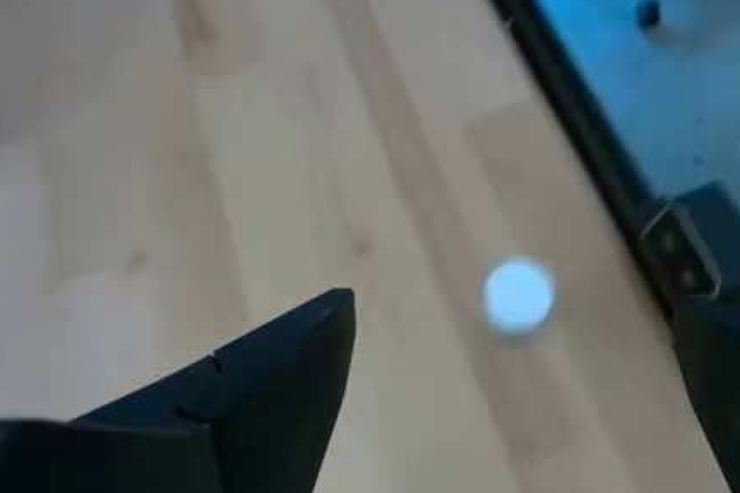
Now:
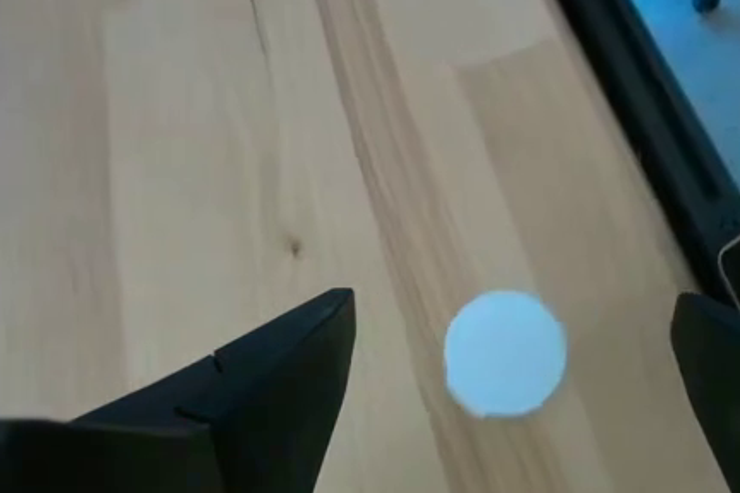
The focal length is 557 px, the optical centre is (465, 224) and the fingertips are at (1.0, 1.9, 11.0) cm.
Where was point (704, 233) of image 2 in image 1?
[632, 224]
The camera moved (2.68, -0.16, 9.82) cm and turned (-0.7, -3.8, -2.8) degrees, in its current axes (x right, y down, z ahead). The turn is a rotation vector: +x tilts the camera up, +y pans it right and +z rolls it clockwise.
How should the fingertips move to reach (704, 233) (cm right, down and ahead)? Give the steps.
Same point in image 1: (632, 224)
Lens distortion: small
Without the rotation = (632, 224) rotated by (0.7, 3.8, 2.8) degrees = (673, 226)
Disparity in x = 673 - 704 = -31 px
Pixels from centre = 673 - 465 = 208 px
Depth = (focal length × move right - pixels from centre × move ahead) / disparity = (557 × 2.68 - 208 × 9.82) / (-31) = (1492.76 - 2042.56) / (-31) = -549.8 / (-31) = 17.7 cm
Right of the camera = (x - centre x) × depth / focal length = (704 - 465) × 17.7 / 557 = 7.6 cm
Down from the camera = (y - centre y) × depth / focal length = (233 - 224) × 17.7 / 557 = 0.3 cm
Offset = (right, down, depth) - fingertips = (7.6, 0.3, 17.7) - (1.0, 1.9, 11.0) = (6.6, -1.6, 6.7) cm
If I closed now, would that point be between the fingertips? no
